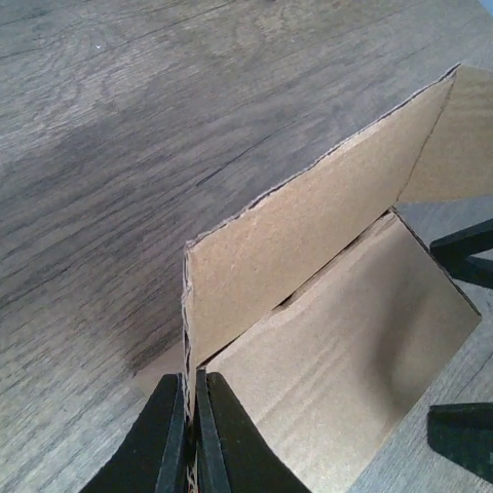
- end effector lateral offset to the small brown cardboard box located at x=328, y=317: 4.6 centimeters to the right
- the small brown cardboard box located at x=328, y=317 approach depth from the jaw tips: 4.3 centimeters
